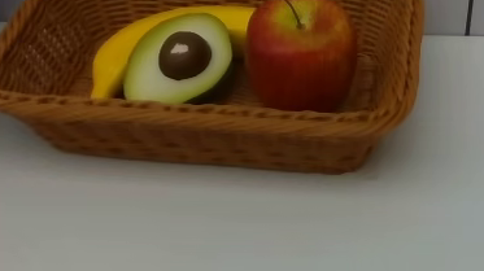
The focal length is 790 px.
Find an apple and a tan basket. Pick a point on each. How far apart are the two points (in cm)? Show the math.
Apple: at (300, 33), depth ≈ 54.3 cm
Tan basket: at (31, 75), depth ≈ 58.8 cm
Difference in the image plane ≈ 20.1 cm
Depth difference = 58.8 - 54.3 = 4.5 cm
Total distance = sqrt(difference in the image plane^2 + depth difference^2) = sqrt(20.1^2 + 4.5^2) = 20.6 cm
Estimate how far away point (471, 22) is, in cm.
69.7
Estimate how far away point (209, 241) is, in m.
0.527
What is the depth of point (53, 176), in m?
0.564
